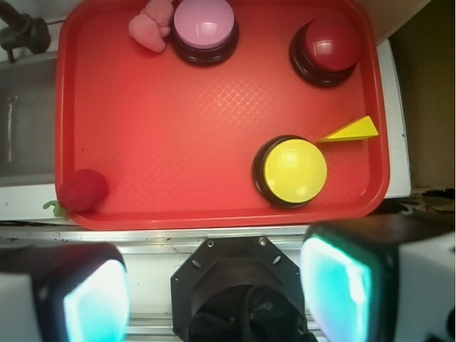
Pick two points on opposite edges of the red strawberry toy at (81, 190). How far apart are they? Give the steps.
Actual size ≈ 6.6 cm
Edges: (54, 213), (101, 175)
Apparent size = √((101 − 54)² + (213 − 175)²) = 60 px
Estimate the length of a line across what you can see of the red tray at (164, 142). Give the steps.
Actual size ≈ 40.7 cm
Edges: (55, 115), (384, 115)
Apparent size = 384 − 55 = 329 px
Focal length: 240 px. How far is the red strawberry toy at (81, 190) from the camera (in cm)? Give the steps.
Depth = focal length × actual size / apparent size = 240 × 6.6 / 60 = 26.4 cm
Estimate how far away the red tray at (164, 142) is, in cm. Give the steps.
Depth = focal length × actual size / apparent size = 240 × 40.7 / 329 = 29.7 cm
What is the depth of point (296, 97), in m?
0.30
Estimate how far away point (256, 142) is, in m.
0.29
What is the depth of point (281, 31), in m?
0.30
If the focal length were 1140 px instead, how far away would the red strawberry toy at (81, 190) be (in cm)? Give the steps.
Depth = focal length × actual size / apparent size = 1140 × 6.6 / 60 = 125.4 cm
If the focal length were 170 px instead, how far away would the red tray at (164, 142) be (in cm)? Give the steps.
Depth = focal length × actual size / apparent size = 170 × 40.7 / 329 = 21.0 cm
